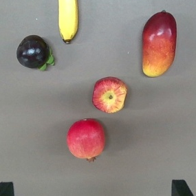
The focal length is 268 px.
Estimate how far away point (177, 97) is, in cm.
55.5
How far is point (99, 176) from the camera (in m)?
0.598
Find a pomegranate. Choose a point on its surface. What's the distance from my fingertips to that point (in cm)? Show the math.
Where the fingertips would meet: at (94, 187), depth ≈ 16.4 cm
Pomegranate: at (86, 139), depth ≈ 51.1 cm
Ahead = object depth − fingertip depth = 51.1 − 16.4 = 34.7 cm
Right of the fingertips ≈ -3.8 cm
Down from the fingertips ≈ 3.9 cm
Total distance = √(ahead² + right² + down²) = √(34.7² + (-3.8)² + 3.9²) = 35.1 cm
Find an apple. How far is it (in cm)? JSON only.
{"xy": [110, 95], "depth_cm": 49.6}
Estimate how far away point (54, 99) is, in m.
0.557
